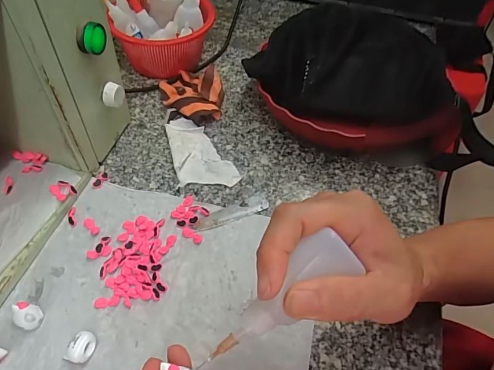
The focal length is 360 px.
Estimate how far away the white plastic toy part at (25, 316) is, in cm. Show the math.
Endpoints: (12, 316), (43, 316)
Physical size ≈ 2.8 cm
Apparent size = 43 − 12 = 31 px
Depth = focal length × physical size ÷ apparent size = 360 × 2.8 ÷ 31 = 32.5 cm
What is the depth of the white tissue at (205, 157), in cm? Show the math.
Endpoints: (165, 124), (241, 179)
Physical size ≈ 11.7 cm
Apparent size = √((241 − 165)² + (179 − 124)²) = 94 px
Depth = focal length × physical size ÷ apparent size = 360 × 11.7 ÷ 94 = 44.8 cm
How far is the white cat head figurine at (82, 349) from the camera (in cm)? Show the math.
Endpoints: (89, 331), (73, 363)
Physical size ≈ 3.1 cm
Apparent size = √((89 − 73)² + (363 − 331)²) = 36 px
Depth = focal length × physical size ÷ apparent size = 360 × 3.1 ÷ 36 = 31.0 cm
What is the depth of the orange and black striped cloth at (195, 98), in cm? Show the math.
Endpoints: (162, 102), (223, 89)
Physical size ≈ 8.5 cm
Apparent size = √((223 − 162)² + (102 − 89)²) = 62 px
Depth = focal length × physical size ÷ apparent size = 360 × 8.5 ÷ 62 = 49.4 cm
